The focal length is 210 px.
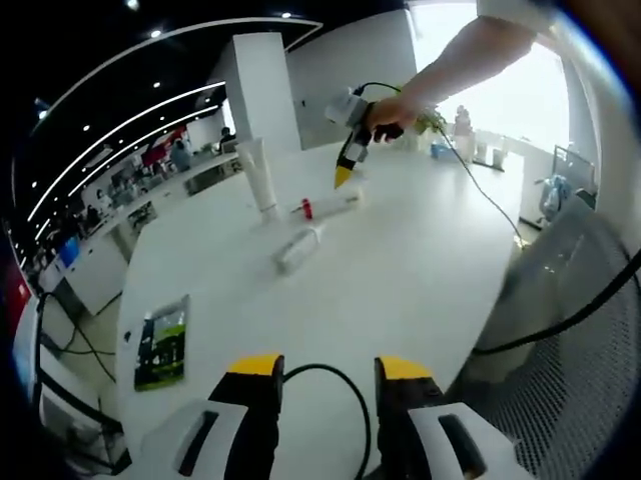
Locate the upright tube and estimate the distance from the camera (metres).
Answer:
(259, 175), 0.384 metres

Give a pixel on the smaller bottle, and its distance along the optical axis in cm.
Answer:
(298, 248), 31.6 cm

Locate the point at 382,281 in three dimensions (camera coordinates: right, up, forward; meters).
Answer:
(0.066, -0.027, 0.269)

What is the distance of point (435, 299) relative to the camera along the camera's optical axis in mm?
232

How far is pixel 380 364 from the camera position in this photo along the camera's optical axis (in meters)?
0.10

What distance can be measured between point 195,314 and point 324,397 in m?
0.23

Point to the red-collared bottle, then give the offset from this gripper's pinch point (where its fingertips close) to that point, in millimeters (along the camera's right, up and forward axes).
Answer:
[326, 204], offset (-8, 166, 301)

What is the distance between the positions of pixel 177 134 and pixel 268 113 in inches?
138.20

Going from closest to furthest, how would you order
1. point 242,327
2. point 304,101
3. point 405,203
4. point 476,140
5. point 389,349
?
point 389,349 < point 242,327 < point 405,203 < point 476,140 < point 304,101

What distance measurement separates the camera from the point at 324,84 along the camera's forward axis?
2330 millimetres

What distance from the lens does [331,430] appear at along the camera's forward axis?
14.1cm

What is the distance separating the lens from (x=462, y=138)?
690 millimetres

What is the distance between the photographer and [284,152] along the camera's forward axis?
252.0 cm

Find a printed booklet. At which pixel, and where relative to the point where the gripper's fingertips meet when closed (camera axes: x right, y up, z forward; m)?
(162,342), offset (-0.248, -0.071, 0.101)

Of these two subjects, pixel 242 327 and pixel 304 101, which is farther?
pixel 304 101

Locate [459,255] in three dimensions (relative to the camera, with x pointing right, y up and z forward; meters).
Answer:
(0.197, 0.009, 0.283)

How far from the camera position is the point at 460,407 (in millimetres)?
55

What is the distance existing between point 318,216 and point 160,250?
1.534 feet

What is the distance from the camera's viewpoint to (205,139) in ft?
13.16

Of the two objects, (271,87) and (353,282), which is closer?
(353,282)

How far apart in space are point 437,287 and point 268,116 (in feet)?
9.17

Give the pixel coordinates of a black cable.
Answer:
(359, 396)

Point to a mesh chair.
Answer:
(571, 331)
